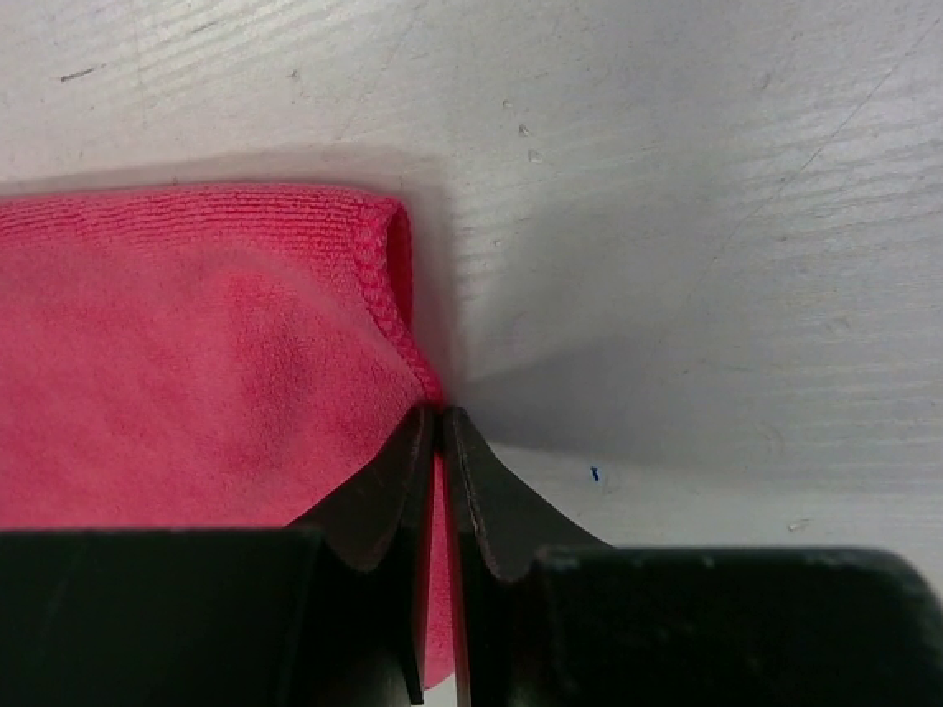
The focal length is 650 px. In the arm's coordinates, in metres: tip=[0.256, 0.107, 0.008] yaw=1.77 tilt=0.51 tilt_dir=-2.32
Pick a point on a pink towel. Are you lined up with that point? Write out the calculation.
Pink towel: at (150, 358)
Where the gripper would land: (440, 418)
Gap right in the picture ~ -0.073 m
Gap up in the picture ~ 0.008 m
Picture right, in the arm's axes = (cos(yaw), sin(yaw)) = (cos(1.77), sin(1.77)) = (-0.198, 0.980)
Picture up, in the arm's axes = (-sin(yaw), cos(yaw)) = (-0.980, -0.198)
Move = gap right * picture right + gap up * picture up = -0.073 * (-0.198, 0.980) + 0.008 * (-0.980, -0.198) = (0.007, -0.073) m
Goal = tip + move = (0.256, 0.107) + (0.007, -0.073) = (0.263, 0.034) m
Length of the move = sqrt(0.007**2 + (-0.073)**2) = 0.073 m
Lined up (within 0.02 m)? 0.073 >= 0.02, so no
